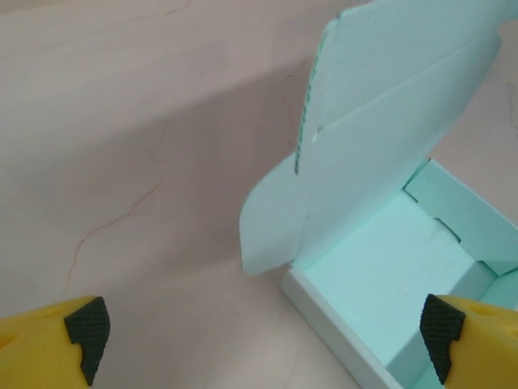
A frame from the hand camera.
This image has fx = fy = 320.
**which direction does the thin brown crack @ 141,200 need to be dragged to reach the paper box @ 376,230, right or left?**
right

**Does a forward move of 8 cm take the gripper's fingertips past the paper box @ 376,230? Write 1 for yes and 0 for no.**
0

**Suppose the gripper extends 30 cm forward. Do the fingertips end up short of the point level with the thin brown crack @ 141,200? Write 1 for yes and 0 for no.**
0

